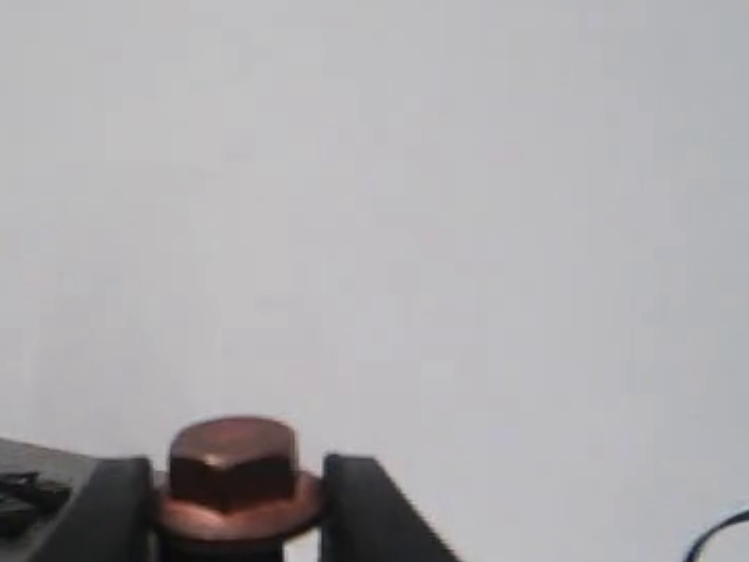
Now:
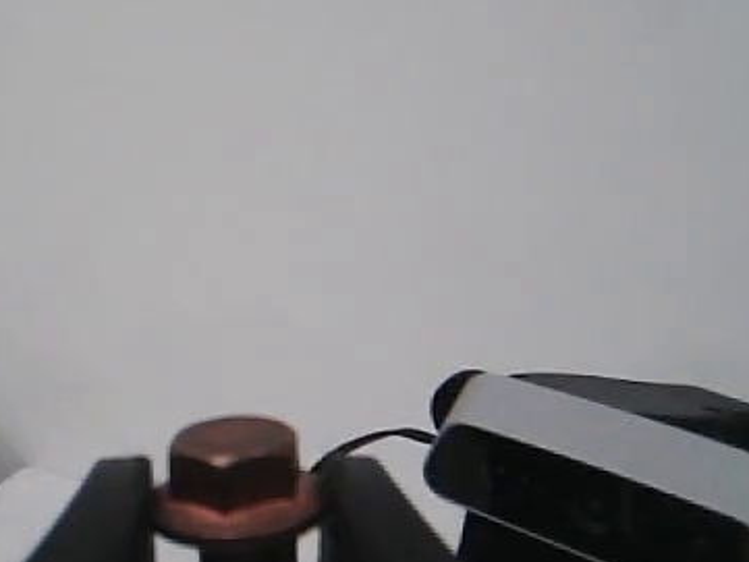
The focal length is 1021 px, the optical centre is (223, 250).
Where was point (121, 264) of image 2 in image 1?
[351, 360]
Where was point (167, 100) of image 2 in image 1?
[378, 211]
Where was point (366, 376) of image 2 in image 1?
[588, 458]
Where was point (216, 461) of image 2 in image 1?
moved
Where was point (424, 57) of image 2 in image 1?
[612, 150]
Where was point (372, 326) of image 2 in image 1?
[589, 409]
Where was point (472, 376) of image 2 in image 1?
moved
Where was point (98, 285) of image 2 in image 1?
[333, 380]
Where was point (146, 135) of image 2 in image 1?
[363, 244]
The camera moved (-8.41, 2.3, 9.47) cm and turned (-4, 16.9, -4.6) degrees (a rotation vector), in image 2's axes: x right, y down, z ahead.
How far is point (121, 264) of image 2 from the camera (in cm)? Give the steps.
In image 1: (351, 360)
Lens distortion: small
With the camera's turn undone = (351, 360) rotated by (4, -16.9, 4.6) degrees = (41, 286)
Shift in x = 41 - 121 = -80 px
Pixels from centre = 41 - 223 = -182 px
Depth = (focal length * move right - pixels from centre * move ahead) / shift = (1021 * (-8.41) - (-182) * 9.47) / (-80) = (-8586.61 - (-1723.54)) / (-80) = -6863.07 / (-80) = 85.8 cm
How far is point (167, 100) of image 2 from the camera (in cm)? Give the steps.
In image 1: (378, 211)
Lens distortion: small
With the camera's turn undone = (378, 211) rotated by (4, -16.9, 4.6) degrees = (80, 139)
Shift in x = 80 - 167 = -87 px
Pixels from centre = 80 - 223 = -143 px
Depth = (focal length * move right - pixels from centre * move ahead) / shift = (1021 * (-8.41) - (-143) * 9.47) / (-87) = (-8586.61 - (-1354.21)) / (-87) = -7232.4 / (-87) = 83.1 cm
